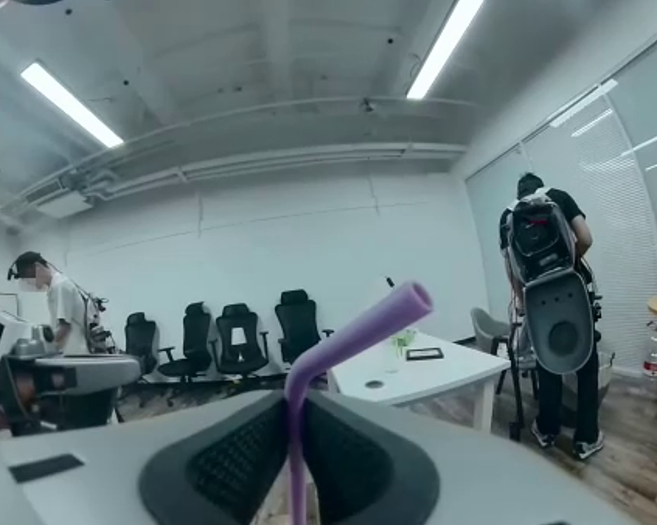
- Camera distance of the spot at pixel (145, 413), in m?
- The camera is 1.77 m from the spot at pixel (145, 413).
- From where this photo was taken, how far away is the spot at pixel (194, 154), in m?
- Maybe 2.80 m.
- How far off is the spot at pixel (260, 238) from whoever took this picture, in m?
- Roughly 3.02 m from the viewpoint.
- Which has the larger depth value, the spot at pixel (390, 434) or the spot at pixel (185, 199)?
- The spot at pixel (185, 199) is farther.
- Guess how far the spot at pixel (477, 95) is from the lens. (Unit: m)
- Maybe 2.56 m.
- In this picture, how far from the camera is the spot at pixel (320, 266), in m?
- Roughly 3.05 m from the viewpoint.
